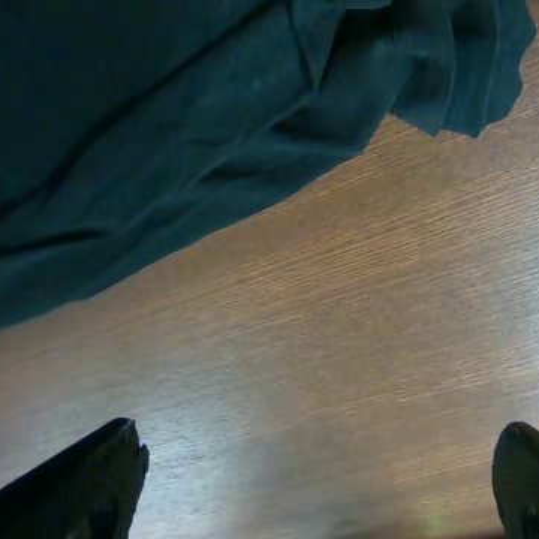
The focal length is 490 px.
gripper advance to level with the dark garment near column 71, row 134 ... 8.5in.
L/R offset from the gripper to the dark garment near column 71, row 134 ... 5.7in left.
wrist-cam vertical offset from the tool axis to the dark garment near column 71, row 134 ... 1.0in up.
